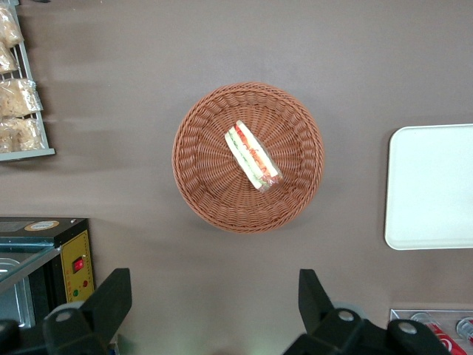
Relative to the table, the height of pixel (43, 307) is 13.9 cm.
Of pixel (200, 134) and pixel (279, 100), pixel (200, 134) is lower.
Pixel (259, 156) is 10.3 cm above the table.
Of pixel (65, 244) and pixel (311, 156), pixel (65, 244) is higher.
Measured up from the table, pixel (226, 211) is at 2.4 cm.
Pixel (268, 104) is 2.2 cm above the table.
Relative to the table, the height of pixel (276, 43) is 0.0 cm.
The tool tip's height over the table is 45.8 cm.
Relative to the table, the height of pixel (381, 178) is 0.0 cm.
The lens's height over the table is 60.8 cm.
